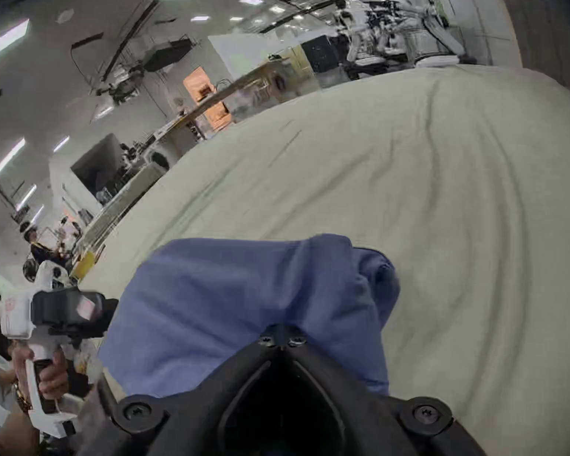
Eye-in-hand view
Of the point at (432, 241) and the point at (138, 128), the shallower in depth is the point at (432, 241).
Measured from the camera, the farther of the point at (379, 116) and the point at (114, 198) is the point at (114, 198).
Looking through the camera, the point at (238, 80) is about 60.6 inches away.
